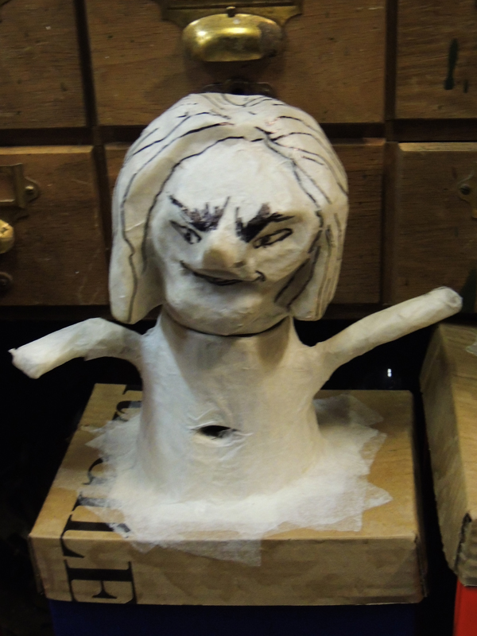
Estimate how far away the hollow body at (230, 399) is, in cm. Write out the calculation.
Edge pixels: (141, 377), (328, 378)
Real span ≈ 9.4 cm
Span in the image = √((328 − 141)² + (378 − 377)²) = 187 px
Focal length ≈ 1010 px
Depth = focal length × real span ÷ span in the image = 1010 × 9.4 ÷ 187 = 50.8 cm
